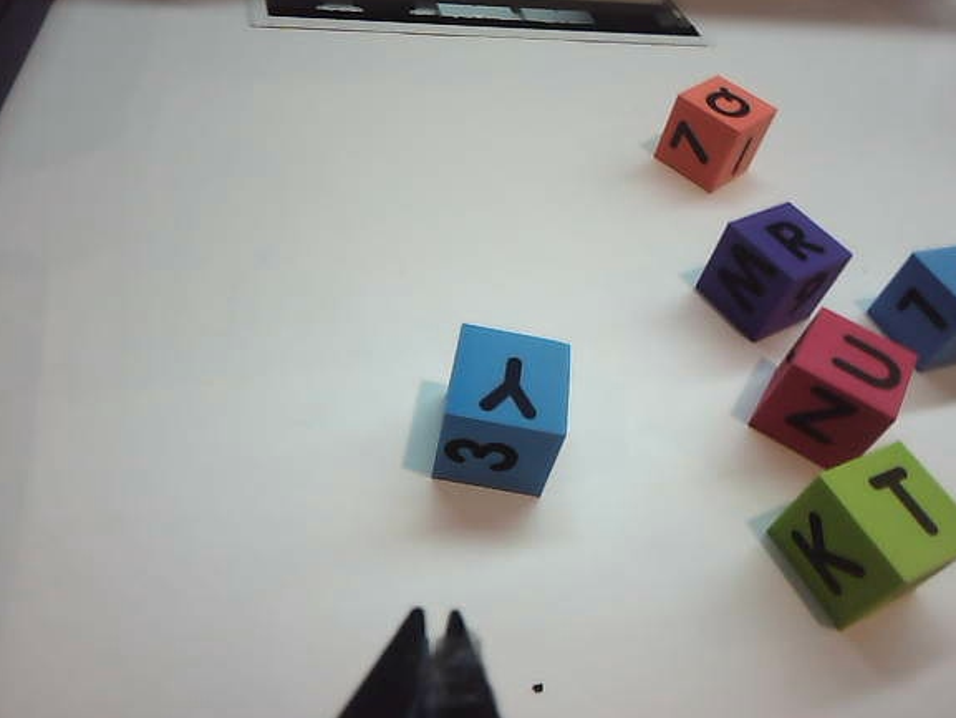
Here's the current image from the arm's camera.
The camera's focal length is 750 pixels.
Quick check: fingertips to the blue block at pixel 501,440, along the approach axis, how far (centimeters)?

About 18.3 cm.

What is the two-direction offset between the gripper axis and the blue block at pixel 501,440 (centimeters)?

Right: 0.5 cm, down: 10.5 cm.

